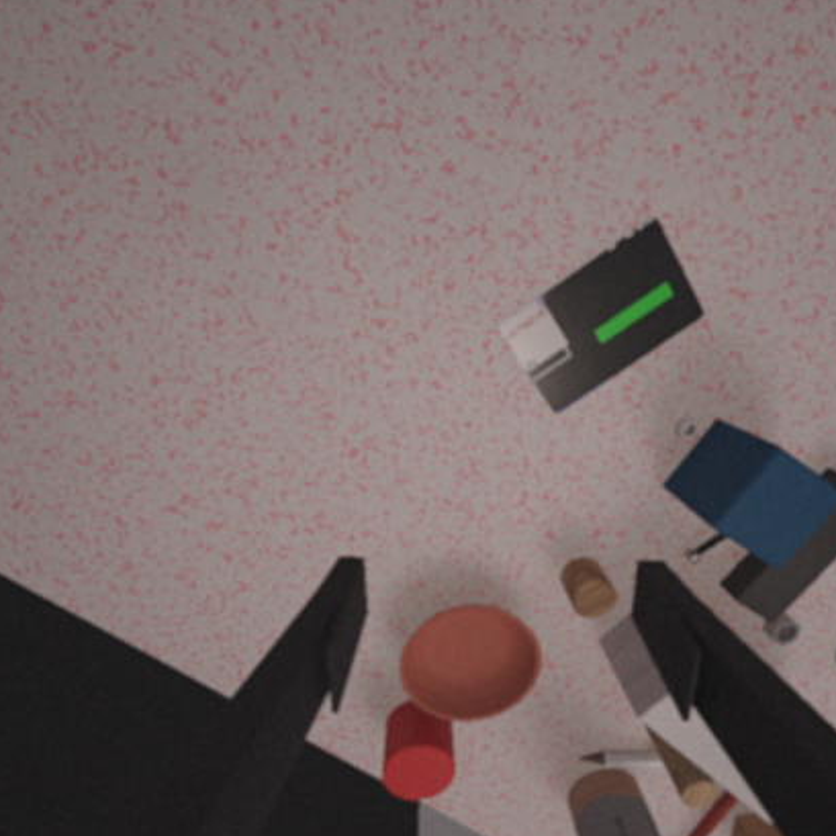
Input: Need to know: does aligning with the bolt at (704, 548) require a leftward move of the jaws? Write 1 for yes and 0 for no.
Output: 0
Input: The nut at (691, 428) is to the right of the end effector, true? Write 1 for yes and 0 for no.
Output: 1
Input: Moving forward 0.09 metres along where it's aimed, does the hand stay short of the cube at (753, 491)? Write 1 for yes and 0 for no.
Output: 0
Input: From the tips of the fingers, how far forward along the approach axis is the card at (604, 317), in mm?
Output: Approx. 106 millimetres.
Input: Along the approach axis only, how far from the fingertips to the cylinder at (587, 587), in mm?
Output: Still 85 millimetres.
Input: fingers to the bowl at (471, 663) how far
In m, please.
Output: roughly 0.159 metres
